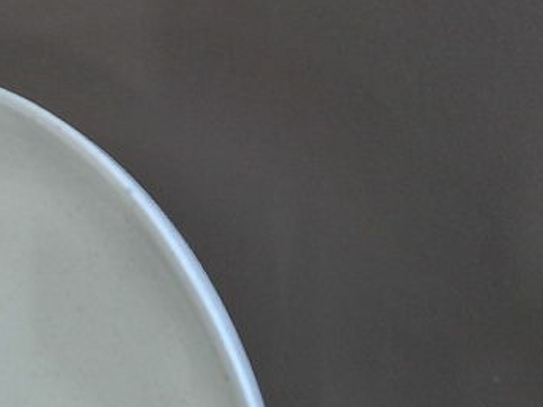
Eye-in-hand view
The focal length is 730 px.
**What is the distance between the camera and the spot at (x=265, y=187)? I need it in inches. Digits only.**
6.8

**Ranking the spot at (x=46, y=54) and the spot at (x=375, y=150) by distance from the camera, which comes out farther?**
spot at (x=46, y=54)

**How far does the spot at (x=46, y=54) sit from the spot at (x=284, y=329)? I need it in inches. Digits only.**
3.7

